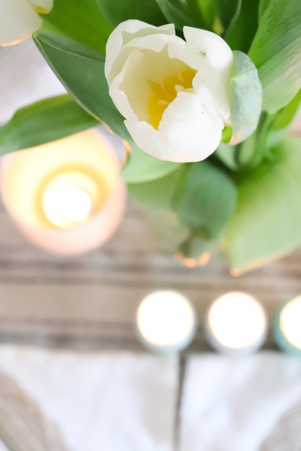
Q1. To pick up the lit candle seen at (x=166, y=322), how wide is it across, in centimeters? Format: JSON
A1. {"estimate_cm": 4.3}

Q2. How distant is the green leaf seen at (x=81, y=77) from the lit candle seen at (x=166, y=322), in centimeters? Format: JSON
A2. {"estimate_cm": 23.8}

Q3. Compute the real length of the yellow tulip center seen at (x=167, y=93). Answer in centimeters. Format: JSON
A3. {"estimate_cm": 2.6}

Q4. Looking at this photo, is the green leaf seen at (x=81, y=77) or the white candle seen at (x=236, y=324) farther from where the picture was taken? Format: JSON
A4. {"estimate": "white candle"}

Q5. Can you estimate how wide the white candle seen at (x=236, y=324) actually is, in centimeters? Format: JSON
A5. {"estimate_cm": 4.3}

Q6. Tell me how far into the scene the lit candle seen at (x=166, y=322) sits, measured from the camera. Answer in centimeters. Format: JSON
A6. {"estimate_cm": 42.1}

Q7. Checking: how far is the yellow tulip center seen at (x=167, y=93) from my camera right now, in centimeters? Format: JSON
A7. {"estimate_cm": 22.2}

